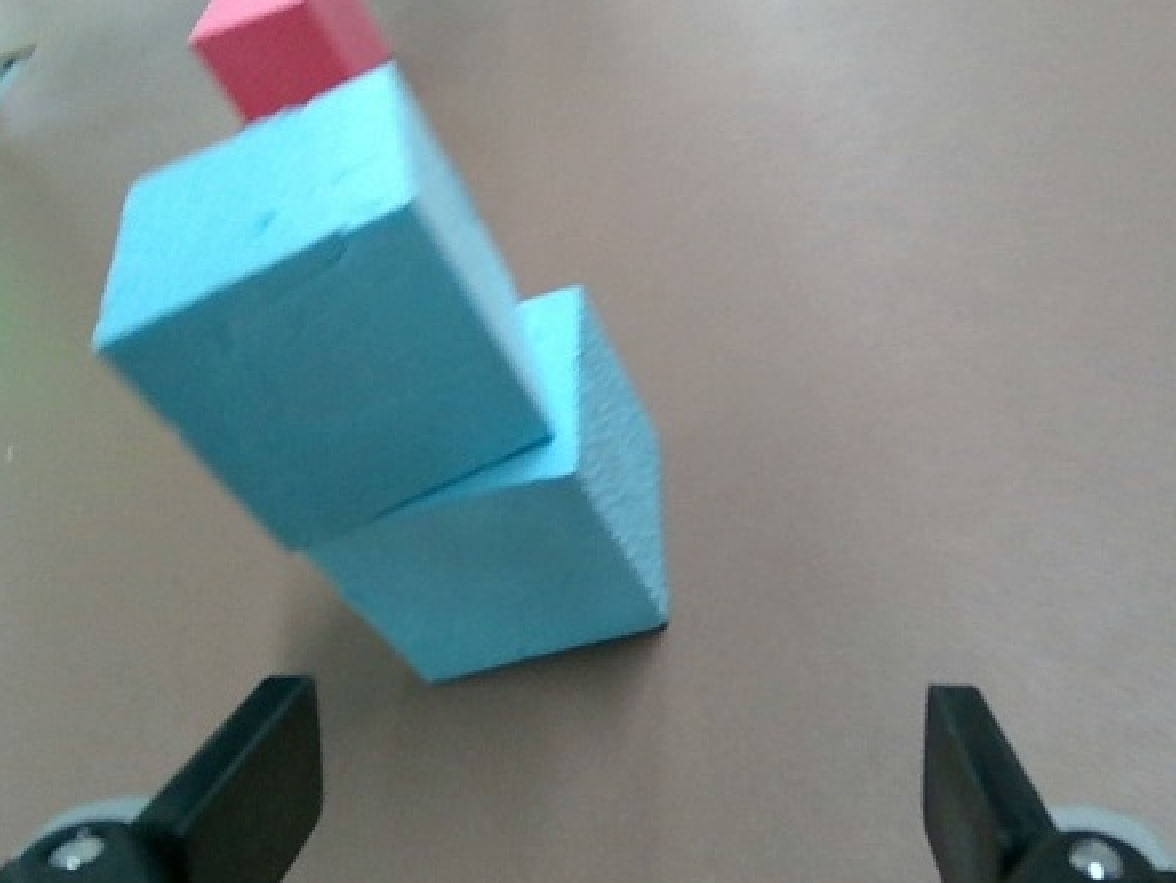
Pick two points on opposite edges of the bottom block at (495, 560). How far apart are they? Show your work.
Physical span ≈ 8.4 cm
Edge pixels: (401, 654), (645, 411)
Apparent span = sqrt((645 - 401)^2 + (654 - 411)^2) = 344 px
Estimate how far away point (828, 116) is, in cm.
37.1
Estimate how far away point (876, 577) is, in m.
0.236
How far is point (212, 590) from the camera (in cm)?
29.7
